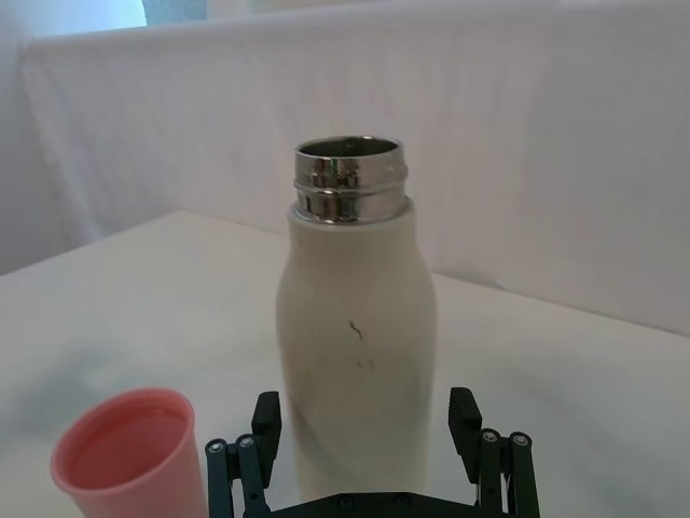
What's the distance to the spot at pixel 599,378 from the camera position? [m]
Around 0.356 m.
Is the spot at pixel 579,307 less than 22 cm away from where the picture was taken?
No.
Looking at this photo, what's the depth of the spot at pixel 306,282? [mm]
About 162 mm.
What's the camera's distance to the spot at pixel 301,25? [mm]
That's 471 mm.
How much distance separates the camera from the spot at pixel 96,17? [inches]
Estimated at 35.9 in.
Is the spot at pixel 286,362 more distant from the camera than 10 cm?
Yes.
